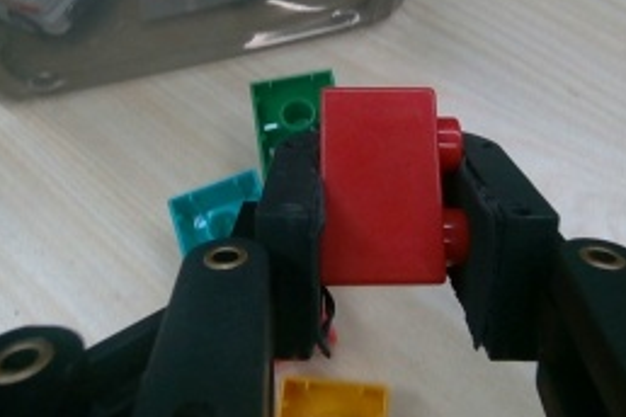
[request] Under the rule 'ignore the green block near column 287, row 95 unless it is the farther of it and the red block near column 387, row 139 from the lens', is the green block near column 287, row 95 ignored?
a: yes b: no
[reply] b
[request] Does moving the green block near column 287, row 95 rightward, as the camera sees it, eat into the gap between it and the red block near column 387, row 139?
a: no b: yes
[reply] b
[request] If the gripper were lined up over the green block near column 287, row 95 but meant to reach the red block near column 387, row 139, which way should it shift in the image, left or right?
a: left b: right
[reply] b
